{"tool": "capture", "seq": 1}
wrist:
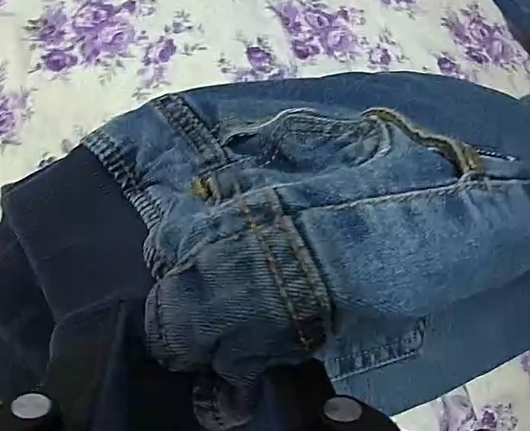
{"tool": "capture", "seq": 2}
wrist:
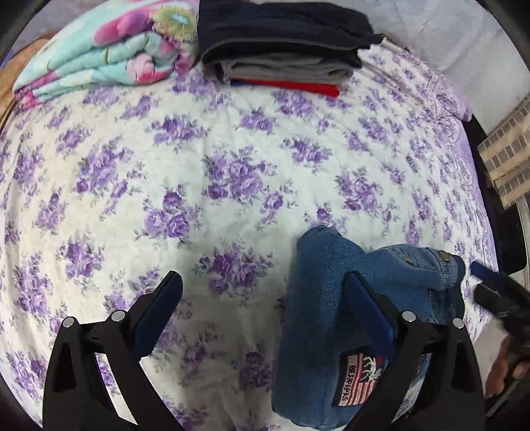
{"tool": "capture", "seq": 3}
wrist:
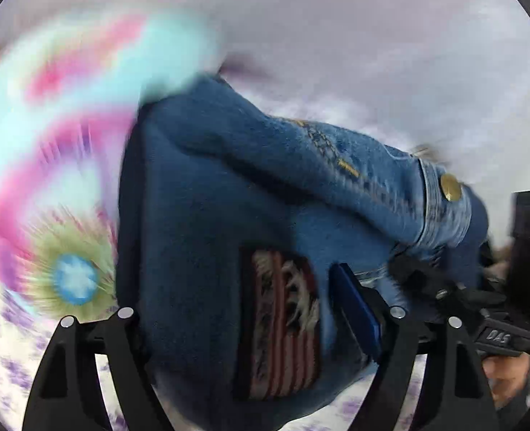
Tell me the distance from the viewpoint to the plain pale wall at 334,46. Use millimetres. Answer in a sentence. That's 257 millimeters.
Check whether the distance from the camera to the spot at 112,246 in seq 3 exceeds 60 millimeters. yep
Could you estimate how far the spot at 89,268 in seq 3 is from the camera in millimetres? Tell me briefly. 111 millimeters.
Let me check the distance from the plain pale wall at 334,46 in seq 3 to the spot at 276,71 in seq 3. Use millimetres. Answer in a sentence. They're about 111 millimeters apart.
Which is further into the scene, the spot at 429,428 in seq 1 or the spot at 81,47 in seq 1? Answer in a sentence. The spot at 81,47 in seq 1 is the farther one.
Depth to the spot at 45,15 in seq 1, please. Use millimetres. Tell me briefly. Roughly 261 millimeters.
